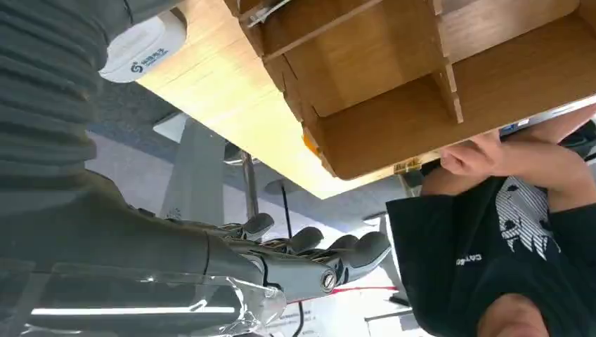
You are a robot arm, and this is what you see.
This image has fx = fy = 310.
Looking at this photo, what's the depth of the spot at (487, 323)? Report lengths in centimeters.
59.7 cm
What's the depth of the spot at (535, 217) in this frame? Report lengths in centimeters.
64.6 cm
Camera-to-spot at (521, 219) range? Report lengths in centimeters.
65.4 cm
Estimate the distance between the camera and the spot at (303, 30). Report lengths in centimeters.
18.3 cm
Tell me how far into the scene the spot at (261, 43) sits, measured from the camera. Report lengths in centimeters.
18.9 cm
How far away does the spot at (569, 268) sit from the point where this was shot? Report lengths in centimeters.
59.2 cm
Say whether the spot at (424, 315) is located less than 100 cm from the camera that shot this.
yes
